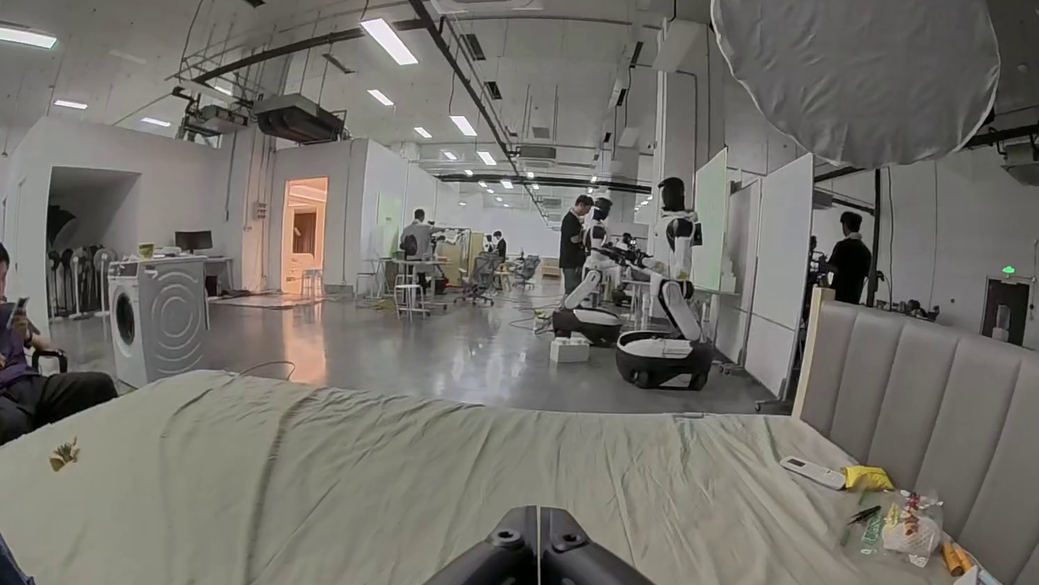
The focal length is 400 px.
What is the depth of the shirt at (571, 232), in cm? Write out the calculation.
Real span: about 69.5 cm
Endpoints: (571, 210), (571, 268)
Span in pixels = 268 - 210 = 58 px
Depth = focal length * real span / span in pixels = 400 * 69.5 / 58 = 479.3 cm
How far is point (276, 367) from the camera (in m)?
2.822
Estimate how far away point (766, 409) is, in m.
2.432
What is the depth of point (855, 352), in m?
0.760
